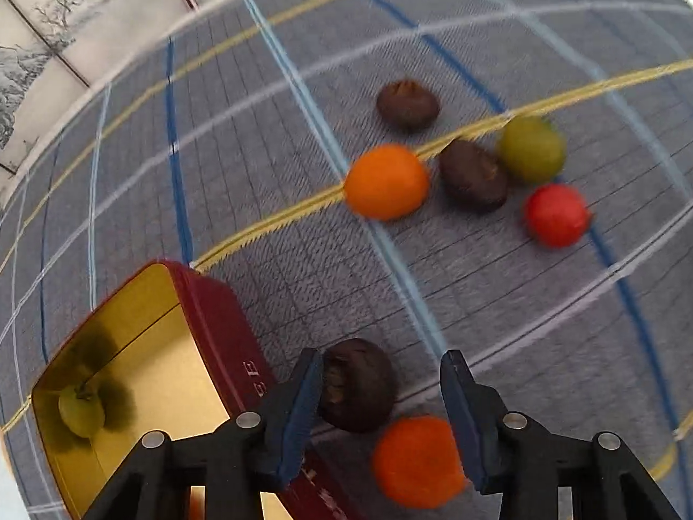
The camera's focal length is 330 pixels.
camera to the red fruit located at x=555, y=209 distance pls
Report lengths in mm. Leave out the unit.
132
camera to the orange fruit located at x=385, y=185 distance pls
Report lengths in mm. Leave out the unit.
143
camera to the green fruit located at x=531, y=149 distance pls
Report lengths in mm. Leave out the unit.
137
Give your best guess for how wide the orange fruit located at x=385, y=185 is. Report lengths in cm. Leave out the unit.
4.0
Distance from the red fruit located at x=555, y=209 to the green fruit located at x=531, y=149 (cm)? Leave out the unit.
3.1
